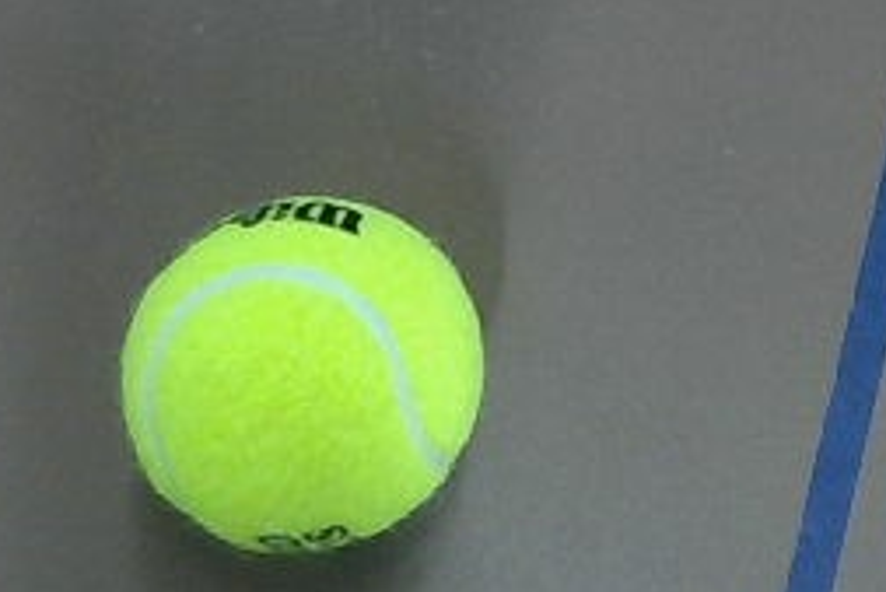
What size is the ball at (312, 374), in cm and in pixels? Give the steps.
True span ≈ 6.6 cm
Opposite edges: (124, 374), (481, 374)
Span in the image = 481 − 124 = 357 px
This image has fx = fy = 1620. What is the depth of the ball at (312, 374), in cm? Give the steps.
Depth = focal length × true span / span in the image = 1620 × 6.6 / 357 = 29.9 cm
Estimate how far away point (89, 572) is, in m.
0.35
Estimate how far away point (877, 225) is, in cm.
35.8
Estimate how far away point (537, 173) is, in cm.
35.5
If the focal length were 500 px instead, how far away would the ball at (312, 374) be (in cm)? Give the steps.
Depth = focal length × true span / span in the image = 500 × 6.6 / 357 = 9.2 cm
